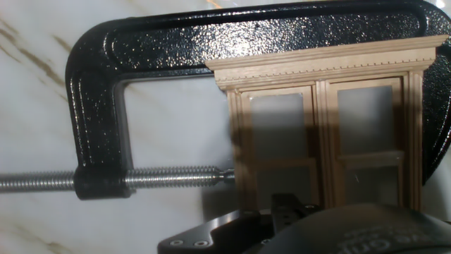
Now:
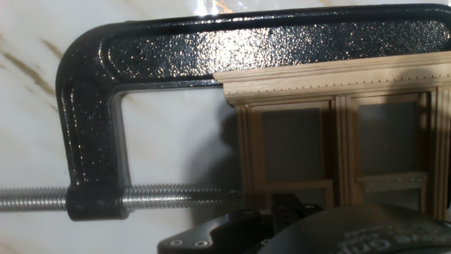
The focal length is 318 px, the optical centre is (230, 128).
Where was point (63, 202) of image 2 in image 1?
[71, 182]
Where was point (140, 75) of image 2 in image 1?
[140, 66]
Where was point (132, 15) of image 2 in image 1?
[133, 12]
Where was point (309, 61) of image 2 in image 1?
[292, 50]
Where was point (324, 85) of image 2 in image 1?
[305, 71]
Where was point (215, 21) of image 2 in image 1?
[206, 16]
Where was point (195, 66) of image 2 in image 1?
[190, 57]
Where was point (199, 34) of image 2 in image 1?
[192, 27]
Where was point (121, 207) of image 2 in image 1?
[124, 186]
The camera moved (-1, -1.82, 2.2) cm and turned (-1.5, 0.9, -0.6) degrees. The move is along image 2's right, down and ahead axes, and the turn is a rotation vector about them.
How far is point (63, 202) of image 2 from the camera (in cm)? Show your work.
Match in image 1: (71, 182)
Lens distortion: small
Corrected for the turn = (71, 182) rotated by (1.5, -0.9, 0.6) degrees = (65, 172)
Disparity in y = 172 − 202 = -30 px
Pixels from centre = 172 − 128 = 44 px
Depth = (focal length × move down − pixels from centre × move ahead) ÷ disparity = (318 × (-1.82) − 44 × 2.2) ÷ (-30) = (-578.76 − 96.8) ÷ (-30) = -675.56 ÷ (-30) = 22.5 cm
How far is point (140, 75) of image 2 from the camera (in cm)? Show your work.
Match in image 1: (140, 66)
Lens distortion: small
Corrected for the turn = (140, 66) rotated by (1.5, -0.9, 0.6) degrees = (135, 56)
Disparity in y = 56 − 75 = -19 px
Pixels from centre = 56 − 128 = -72 px
Depth = (focal length × move down − pixels from centre × move ahead) ÷ disparity = (318 × (-1.82) − (-72) × 2.2) ÷ (-19) = (-578.76 − (-158.4)) ÷ (-19) = -420.36 ÷ (-19) = 22.1 cm
